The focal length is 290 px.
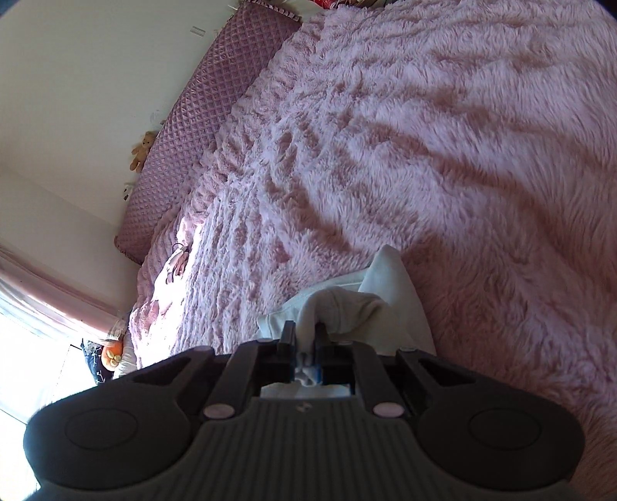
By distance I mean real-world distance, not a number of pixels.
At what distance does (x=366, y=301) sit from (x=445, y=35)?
331 mm

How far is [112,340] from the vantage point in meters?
1.43

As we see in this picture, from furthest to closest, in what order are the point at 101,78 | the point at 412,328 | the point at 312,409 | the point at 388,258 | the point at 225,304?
1. the point at 101,78
2. the point at 225,304
3. the point at 388,258
4. the point at 412,328
5. the point at 312,409

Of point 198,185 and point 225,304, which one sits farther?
point 198,185

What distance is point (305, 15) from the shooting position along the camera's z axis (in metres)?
1.20

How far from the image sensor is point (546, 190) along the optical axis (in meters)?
0.11

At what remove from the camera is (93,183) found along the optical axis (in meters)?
1.84

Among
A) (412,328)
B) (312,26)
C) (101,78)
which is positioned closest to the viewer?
(412,328)

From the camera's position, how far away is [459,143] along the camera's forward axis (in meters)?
0.18

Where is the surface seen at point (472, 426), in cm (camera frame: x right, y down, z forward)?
(3.6, 3.5, 4.6)

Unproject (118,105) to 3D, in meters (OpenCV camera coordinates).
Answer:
(-1.349, -1.124, 1.555)

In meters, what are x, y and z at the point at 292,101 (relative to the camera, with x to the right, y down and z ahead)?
(-0.042, -0.541, 0.880)

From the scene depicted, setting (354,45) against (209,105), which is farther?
(209,105)

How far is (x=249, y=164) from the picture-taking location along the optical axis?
1.07 metres

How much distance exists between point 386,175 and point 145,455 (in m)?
0.26

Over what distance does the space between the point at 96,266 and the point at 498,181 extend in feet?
7.45

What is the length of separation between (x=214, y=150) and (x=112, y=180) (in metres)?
1.13

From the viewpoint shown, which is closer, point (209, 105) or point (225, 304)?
point (225, 304)

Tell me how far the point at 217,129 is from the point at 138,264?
1246 mm

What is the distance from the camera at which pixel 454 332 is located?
0.457ft

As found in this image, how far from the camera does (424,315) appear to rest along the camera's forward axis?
0.16 m

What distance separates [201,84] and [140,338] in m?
1.49

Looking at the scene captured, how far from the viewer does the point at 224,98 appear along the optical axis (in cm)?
145.1
